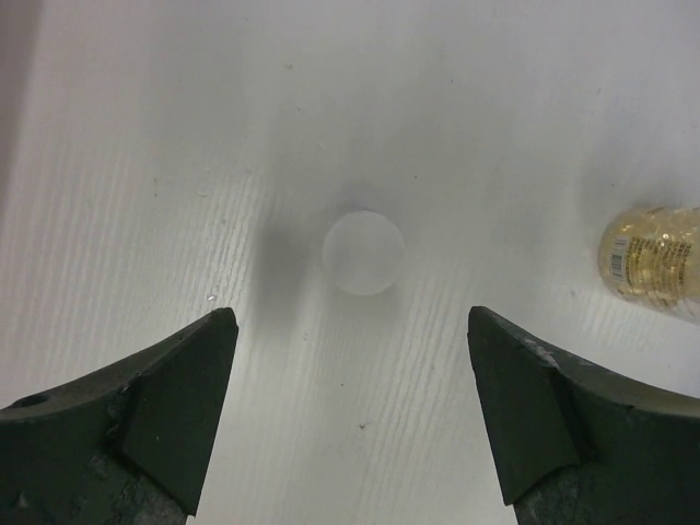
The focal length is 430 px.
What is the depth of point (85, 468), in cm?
6.7
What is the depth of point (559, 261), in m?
0.216
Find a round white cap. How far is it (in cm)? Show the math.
Location: (363, 254)
Edges: (353, 293), (372, 211)
Size in pixels = √((372 - 353)² + (293 - 211)²) = 84 px
Real size ≈ 4.1 cm
Depth = focal length × real size / size in pixels = 430 × 4.1 / 84 = 21.0 cm
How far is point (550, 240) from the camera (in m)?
0.214
